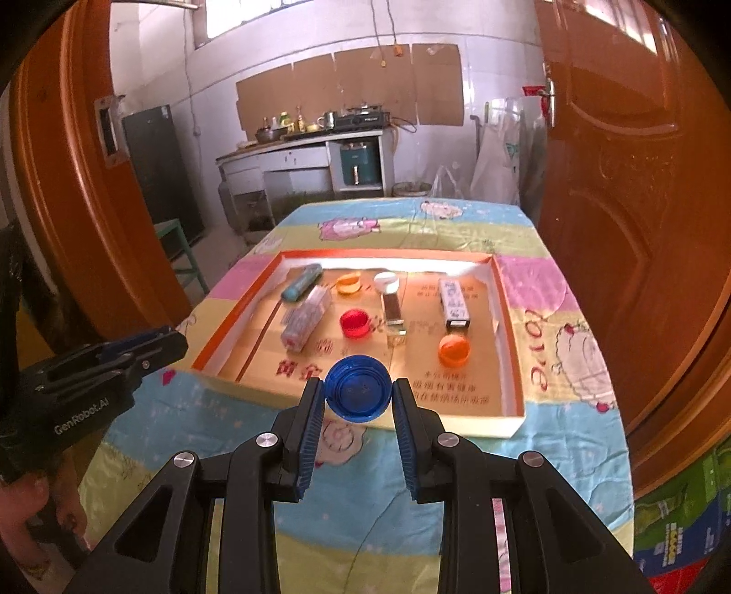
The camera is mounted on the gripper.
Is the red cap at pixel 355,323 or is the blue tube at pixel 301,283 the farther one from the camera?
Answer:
the blue tube
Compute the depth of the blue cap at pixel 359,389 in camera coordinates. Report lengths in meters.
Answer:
0.123 m
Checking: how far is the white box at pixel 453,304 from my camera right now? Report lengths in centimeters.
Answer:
28.8 cm
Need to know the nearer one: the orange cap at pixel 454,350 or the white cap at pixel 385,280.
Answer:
the orange cap
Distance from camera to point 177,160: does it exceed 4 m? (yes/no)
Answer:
no
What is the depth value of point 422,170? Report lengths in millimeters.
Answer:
1841 mm
